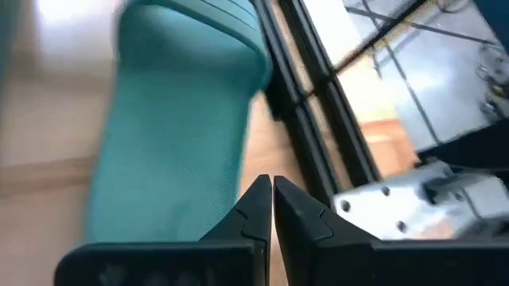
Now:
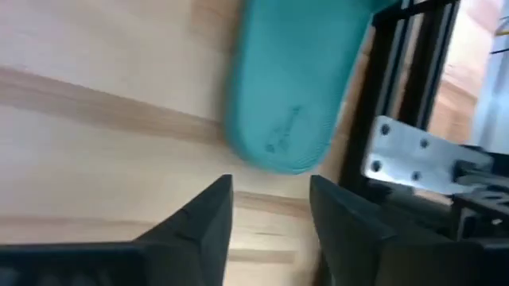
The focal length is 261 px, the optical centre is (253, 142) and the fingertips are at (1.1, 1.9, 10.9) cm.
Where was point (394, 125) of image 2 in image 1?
[352, 196]
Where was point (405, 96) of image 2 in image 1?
[342, 157]
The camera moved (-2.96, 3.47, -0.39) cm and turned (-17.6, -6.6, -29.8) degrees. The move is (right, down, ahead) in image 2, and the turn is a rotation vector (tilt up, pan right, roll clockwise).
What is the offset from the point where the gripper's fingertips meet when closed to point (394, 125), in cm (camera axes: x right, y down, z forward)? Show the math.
Match in image 1: (352, 196)
Lens distortion: small
Without the rotation = (352, 196) rotated by (17.6, 6.6, 29.8) degrees = (361, 169)
Disparity in y = 169 - 125 = 44 px
Pixels from centre = 169 - 142 = 27 px
Depth = (focal length · move down - pixels from centre · move ahead) / disparity = (261 · 3.47 - 27 · (-0.39)) / 44 = (905.67 - (-10.53)) / 44 = 916.2 / 44 = 20.8 cm
Right of the camera ≈ 11.4 cm
Down from the camera ≈ -1.3 cm
Offset = (right, down, depth) - fingertips = (11.4, -1.3, 20.8) - (1.1, 1.9, 10.9) = (10.3, -3.2, 9.9) cm
Between the fingers? no
